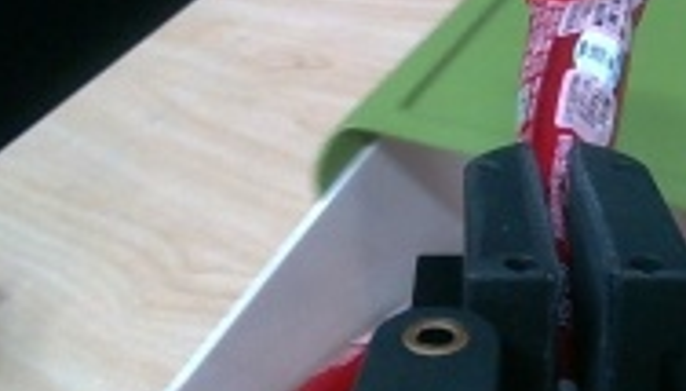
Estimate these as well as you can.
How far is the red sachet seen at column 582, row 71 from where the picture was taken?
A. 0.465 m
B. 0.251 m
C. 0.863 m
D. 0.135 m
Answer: D
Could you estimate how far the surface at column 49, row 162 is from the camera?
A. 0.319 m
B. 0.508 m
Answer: B
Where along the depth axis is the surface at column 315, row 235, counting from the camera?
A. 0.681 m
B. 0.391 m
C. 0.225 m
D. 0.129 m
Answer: C
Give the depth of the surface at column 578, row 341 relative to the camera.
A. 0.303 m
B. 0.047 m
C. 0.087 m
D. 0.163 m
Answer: C
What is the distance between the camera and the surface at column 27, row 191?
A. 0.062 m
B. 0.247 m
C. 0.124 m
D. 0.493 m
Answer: D
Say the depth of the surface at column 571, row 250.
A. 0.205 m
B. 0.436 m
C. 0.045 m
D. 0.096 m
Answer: D
